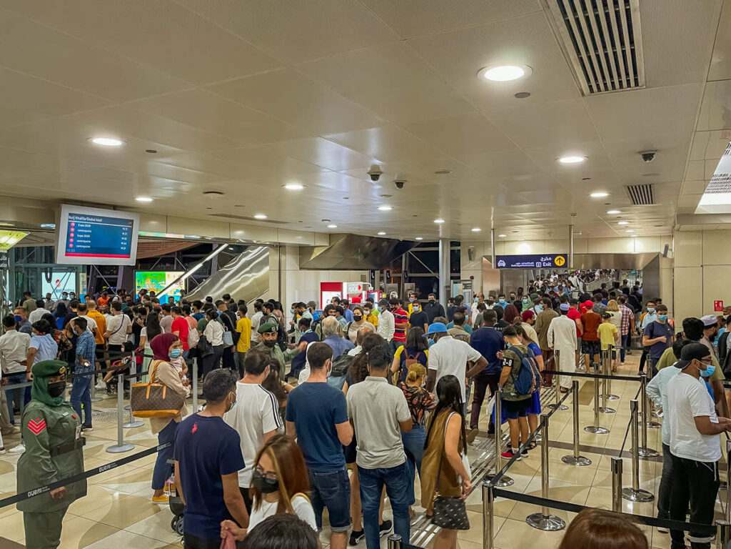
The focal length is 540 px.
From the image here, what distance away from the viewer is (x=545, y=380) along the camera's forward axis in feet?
34.9

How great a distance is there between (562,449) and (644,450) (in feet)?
3.12

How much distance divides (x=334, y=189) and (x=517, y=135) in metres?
3.90

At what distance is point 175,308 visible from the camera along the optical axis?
9.29 m

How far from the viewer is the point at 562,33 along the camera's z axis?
2.88 meters

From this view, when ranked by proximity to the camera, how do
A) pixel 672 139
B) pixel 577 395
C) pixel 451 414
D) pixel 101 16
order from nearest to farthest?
pixel 101 16 → pixel 451 414 → pixel 672 139 → pixel 577 395

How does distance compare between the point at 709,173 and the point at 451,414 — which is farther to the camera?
the point at 709,173

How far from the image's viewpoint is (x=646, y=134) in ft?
16.8

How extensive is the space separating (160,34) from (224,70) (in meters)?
0.58

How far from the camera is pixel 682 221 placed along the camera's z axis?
40.2 feet

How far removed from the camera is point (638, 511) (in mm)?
5094

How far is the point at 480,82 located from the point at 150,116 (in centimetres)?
268

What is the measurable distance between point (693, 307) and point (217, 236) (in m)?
12.5

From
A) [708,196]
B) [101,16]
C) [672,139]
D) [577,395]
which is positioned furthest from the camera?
[708,196]

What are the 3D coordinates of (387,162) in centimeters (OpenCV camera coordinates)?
(27, -133, 643)

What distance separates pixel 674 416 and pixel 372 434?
2.30 metres

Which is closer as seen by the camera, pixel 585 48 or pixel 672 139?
pixel 585 48

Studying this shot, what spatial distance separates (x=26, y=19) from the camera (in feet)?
8.91

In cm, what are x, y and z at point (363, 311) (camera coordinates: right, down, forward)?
(-5, 76, 1119)

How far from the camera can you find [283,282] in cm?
1769

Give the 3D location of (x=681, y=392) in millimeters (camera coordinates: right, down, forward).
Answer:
(2326, 865, 3977)

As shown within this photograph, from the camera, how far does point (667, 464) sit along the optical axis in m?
4.25

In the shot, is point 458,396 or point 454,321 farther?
point 454,321
